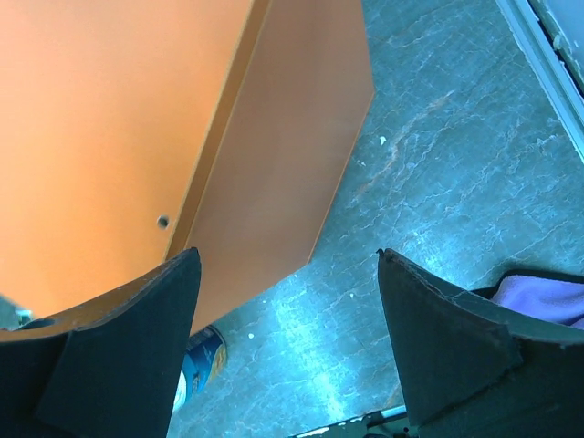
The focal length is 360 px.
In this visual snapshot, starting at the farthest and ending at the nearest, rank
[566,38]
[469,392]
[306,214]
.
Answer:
[566,38], [306,214], [469,392]

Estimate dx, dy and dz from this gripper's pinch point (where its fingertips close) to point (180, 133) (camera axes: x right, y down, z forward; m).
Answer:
(-0.046, -0.054, 0.002)

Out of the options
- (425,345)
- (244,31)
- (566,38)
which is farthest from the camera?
(566,38)

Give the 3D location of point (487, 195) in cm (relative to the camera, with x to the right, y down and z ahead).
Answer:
(23.4, -2.9, 42.3)

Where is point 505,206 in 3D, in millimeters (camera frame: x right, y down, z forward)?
(253, -16, 418)

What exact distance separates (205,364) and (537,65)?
548 millimetres

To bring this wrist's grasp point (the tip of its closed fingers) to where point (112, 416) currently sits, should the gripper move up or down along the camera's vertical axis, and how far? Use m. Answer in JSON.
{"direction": "down", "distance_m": 0.027}

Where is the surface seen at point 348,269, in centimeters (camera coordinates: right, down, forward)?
(7.4, 6.5, 47.1)

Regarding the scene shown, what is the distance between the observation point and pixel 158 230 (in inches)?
6.09

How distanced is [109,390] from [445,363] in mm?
77

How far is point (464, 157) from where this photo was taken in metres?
0.429

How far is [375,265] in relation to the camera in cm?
46.1

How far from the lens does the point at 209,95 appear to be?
0.147m

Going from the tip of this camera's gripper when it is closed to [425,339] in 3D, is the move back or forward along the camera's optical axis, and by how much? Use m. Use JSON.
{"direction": "back", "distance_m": 0.052}

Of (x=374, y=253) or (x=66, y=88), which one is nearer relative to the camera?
(x=66, y=88)

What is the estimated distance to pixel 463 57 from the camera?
428 millimetres

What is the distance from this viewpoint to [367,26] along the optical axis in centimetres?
45.7

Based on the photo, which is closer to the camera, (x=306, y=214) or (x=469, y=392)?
(x=469, y=392)

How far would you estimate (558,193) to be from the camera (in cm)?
40.3

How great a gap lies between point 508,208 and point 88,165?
433 mm

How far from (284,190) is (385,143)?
239 mm

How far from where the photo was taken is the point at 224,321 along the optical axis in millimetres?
522

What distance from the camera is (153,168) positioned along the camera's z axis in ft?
0.508

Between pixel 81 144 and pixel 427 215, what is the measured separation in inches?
15.19

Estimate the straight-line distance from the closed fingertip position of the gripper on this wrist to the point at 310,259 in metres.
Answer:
0.335

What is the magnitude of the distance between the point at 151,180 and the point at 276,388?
43.2cm

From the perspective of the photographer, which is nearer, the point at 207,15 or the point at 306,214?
the point at 207,15
